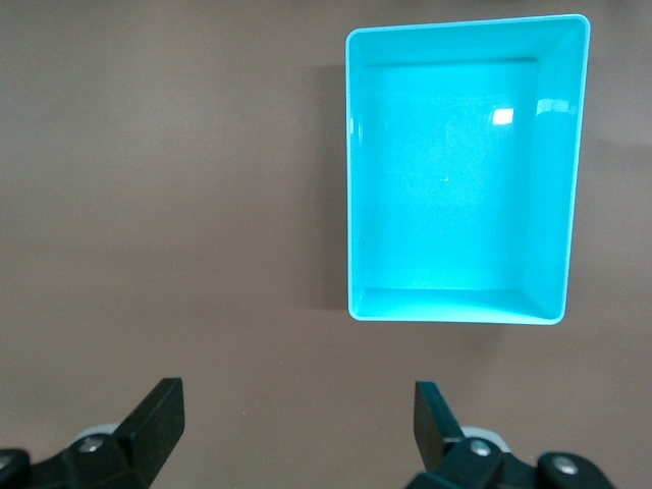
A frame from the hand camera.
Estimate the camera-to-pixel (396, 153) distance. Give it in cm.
52.3
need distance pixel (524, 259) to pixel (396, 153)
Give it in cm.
21.8
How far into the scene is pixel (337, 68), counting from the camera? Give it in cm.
51.5
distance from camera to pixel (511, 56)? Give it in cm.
47.4
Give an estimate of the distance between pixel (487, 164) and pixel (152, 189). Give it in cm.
47.0
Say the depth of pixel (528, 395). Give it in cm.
56.0
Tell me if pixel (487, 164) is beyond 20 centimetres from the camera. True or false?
True.
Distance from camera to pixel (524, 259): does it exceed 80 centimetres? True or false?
False.
